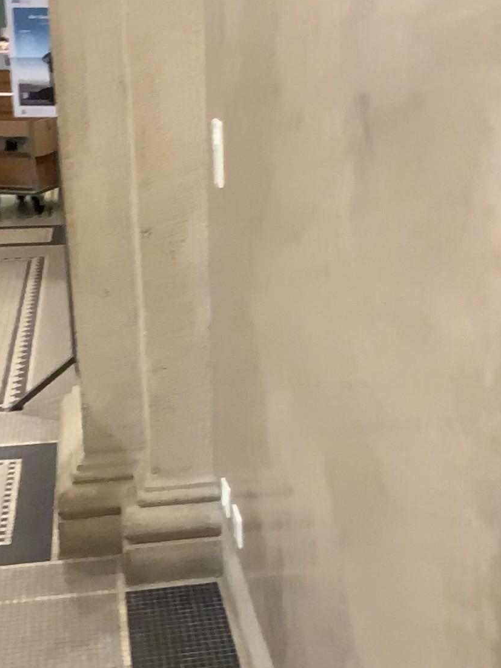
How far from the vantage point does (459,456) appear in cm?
81

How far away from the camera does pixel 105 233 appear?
2.55 meters

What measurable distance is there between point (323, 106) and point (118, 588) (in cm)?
173

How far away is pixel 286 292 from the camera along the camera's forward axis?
1.54 m

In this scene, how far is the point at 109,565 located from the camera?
2696 millimetres

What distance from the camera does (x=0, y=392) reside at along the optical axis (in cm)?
399

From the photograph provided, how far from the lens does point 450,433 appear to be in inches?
32.7

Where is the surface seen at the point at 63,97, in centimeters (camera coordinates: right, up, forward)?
(-47, 60, 249)

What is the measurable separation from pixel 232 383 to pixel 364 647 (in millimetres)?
1075

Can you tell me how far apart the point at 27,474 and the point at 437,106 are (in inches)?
104

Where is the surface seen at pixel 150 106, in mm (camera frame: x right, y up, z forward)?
(-238, 541, 2341)

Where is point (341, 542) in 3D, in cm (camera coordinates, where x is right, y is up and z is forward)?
(12, -28, 128)

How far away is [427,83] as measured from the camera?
850mm

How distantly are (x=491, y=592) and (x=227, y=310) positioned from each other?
1485mm

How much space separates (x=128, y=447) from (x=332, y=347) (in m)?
1.53

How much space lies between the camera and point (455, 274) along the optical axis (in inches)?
31.6

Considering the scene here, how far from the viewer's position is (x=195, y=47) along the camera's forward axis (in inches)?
89.8
